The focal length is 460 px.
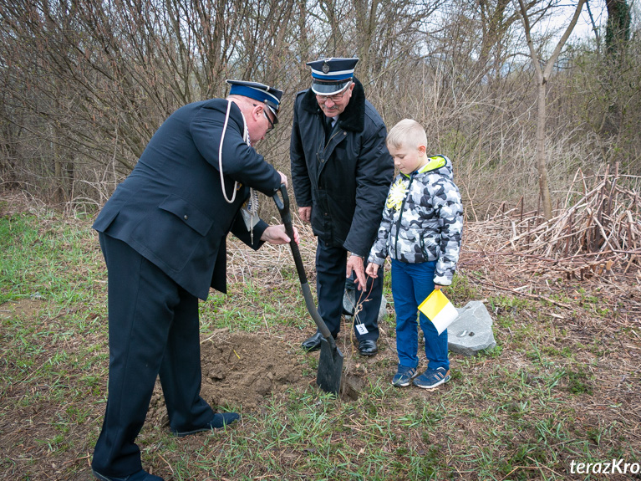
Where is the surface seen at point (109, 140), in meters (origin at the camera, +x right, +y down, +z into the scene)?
(-3.20, -1.52, 7.04)

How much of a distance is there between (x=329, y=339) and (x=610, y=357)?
217 centimetres

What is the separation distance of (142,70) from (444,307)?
17.8 feet

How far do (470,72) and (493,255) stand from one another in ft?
14.9

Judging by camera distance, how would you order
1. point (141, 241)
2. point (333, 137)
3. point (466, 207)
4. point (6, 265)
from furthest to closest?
point (466, 207) → point (6, 265) → point (333, 137) → point (141, 241)

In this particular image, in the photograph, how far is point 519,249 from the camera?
17.5 ft

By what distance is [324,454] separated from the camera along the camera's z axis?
2.51 m

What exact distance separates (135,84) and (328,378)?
5456mm

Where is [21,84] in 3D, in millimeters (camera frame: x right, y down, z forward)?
(-4376, -2289, 6853)

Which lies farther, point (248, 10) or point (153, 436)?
point (248, 10)

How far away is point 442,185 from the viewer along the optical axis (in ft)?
8.86

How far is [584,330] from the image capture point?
376cm

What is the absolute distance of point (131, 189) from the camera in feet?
7.23

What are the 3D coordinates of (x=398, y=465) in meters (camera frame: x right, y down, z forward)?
(0.41, 1.18, 2.39)

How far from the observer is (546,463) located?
2.34 m

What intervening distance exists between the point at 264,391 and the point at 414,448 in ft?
3.45

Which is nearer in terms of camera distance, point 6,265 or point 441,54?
point 6,265

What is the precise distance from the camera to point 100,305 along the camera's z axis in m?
4.50

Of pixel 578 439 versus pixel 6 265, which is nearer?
pixel 578 439

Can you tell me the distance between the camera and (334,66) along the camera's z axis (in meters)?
2.89

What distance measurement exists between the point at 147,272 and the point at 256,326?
6.51 ft

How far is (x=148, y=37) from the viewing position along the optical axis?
242 inches

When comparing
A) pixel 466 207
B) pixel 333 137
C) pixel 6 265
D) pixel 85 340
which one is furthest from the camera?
pixel 466 207
